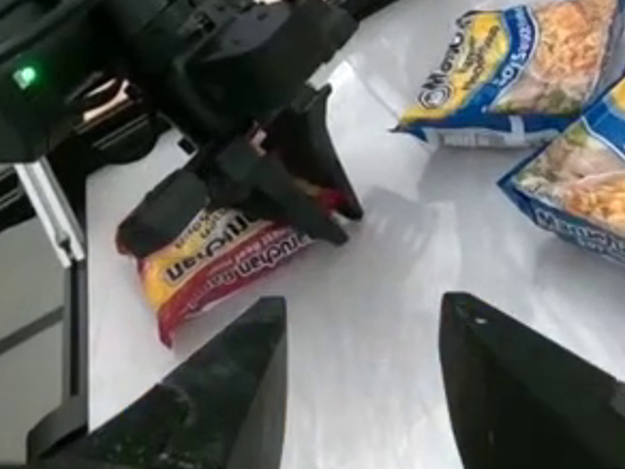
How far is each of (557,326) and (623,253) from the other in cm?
4.2

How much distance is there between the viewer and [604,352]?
0.286 meters

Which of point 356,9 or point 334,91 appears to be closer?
point 334,91

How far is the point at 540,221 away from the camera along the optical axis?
32.2 centimetres

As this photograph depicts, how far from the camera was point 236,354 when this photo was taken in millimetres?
82

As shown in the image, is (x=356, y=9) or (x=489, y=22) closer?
(x=489, y=22)

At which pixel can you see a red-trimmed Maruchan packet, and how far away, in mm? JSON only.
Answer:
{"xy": [223, 260], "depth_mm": 389}

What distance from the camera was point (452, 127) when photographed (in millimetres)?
395

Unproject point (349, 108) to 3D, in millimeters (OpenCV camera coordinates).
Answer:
(27, -92, 499)

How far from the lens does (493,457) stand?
0.283ft

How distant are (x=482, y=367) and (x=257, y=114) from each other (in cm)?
26.1

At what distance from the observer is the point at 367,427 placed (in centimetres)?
30.7

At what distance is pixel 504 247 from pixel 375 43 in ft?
0.854

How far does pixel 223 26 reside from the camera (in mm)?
341

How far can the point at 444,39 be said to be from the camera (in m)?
0.511

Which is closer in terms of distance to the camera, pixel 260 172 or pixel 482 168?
pixel 260 172

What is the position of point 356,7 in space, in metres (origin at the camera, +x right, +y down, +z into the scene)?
(0.037, -0.191, 0.576)

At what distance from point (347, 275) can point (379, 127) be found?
130 millimetres
